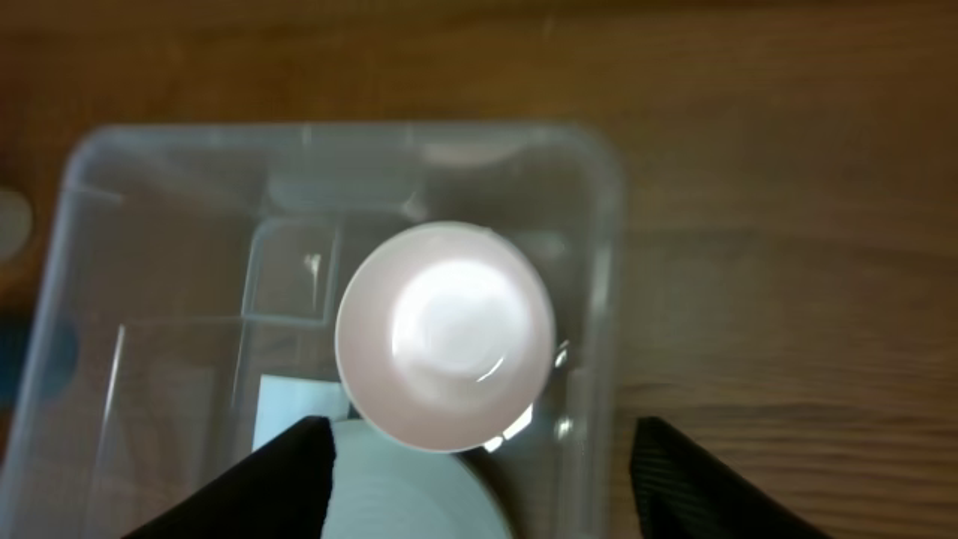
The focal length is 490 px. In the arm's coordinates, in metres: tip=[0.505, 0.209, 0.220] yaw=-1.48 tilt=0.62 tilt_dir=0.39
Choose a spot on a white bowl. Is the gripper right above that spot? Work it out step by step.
White bowl: at (443, 322)
Going straight down, the gripper lands at: (539, 384)
Gap right in the image ≈ -0.054 m
Gap up in the image ≈ 0.033 m
Image right, in the arm's axes = (cos(yaw), sin(yaw)) = (cos(-1.48), sin(-1.48)) = (0.091, -0.996)
Image up, in the arm's axes = (-sin(yaw), cos(yaw)) = (0.996, 0.091)
Move = gap right × image right + gap up × image up = -0.054 × (0.091, -0.996) + 0.033 × (0.996, 0.091) = (0.028, 0.057) m
Goal = tip + move = (0.505, 0.209) + (0.028, 0.057) = (0.533, 0.266) m
Length of the move = √(0.028² + 0.057²) = 0.064 m
Lined up (within 0.02 m)? 0.064 ≥ 0.02, so no
